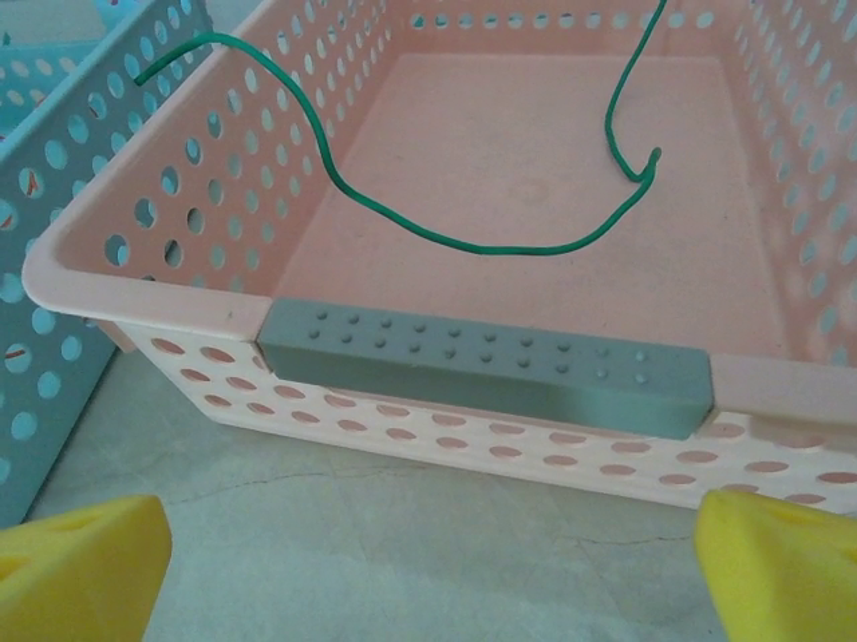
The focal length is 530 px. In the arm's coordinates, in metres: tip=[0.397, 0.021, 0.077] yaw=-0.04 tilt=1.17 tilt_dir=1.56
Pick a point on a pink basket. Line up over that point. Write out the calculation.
Pink basket: pixel (462, 107)
Spot straight below the gripper: (448, 605)
Offset right in the image ≈ 0.017 m
Offset up in the image ≈ 0.245 m
Image right, in the arm's axes = (cos(yaw), sin(yaw)) = (cos(-0.04), sin(-0.04)) = (0.999, -0.040)
Image up, in the arm's axes = (-sin(yaw), cos(yaw)) = (0.040, 0.999)
Move = offset right × image right + offset up × image up = 0.017 × (0.999, -0.040) + 0.245 × (0.040, 0.999) = (0.027, 0.244) m
New position = tip + move = (0.397, 0.021) + (0.027, 0.244) = (0.424, 0.265) m
Distance to move = √(0.027² + 0.244²) = 0.245 m
Lined up before the move (within 0.02 m)? 0.245 ≥ 0.02, so no
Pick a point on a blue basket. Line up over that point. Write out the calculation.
Blue basket: pixel (58, 146)
Spot straight below the gripper: (448, 605)
Offset right in the image ≈ -0.118 m
Offset up in the image ≈ 0.119 m
Image right, in the arm's axes = (cos(yaw), sin(yaw)) = (cos(-0.04), sin(-0.04)) = (0.999, -0.040)
Image up, in the arm's axes = (-sin(yaw), cos(yaw)) = (0.040, 0.999)
Move = offset right × image right + offset up × image up = -0.118 × (0.999, -0.040) + 0.119 × (0.040, 0.999) = (-0.113, 0.124) m
New position = tip + move = (0.397, 0.021) + (-0.113, 0.124) = (0.284, 0.145) m
Distance to move = √((-0.113)² + 0.124²) = 0.168 m
Lined up before the move (within 0.02 m)? 0.168 ≥ 0.02, so no
